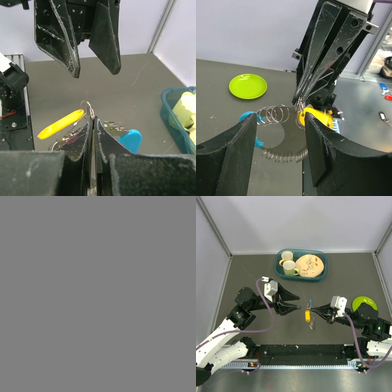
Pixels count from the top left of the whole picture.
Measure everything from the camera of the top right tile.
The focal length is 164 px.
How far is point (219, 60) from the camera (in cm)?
84.3
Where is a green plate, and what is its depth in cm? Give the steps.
Pixel: (247, 86)
Edges: (228, 86), (267, 86)
Size in the image = 267 - 228 = 39 px
True size ≈ 15.4 cm
Depth = focal length · true size / size in the image = 164 · 15.4 / 39 = 64.8 cm
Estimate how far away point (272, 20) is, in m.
0.684
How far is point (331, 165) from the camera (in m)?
0.070
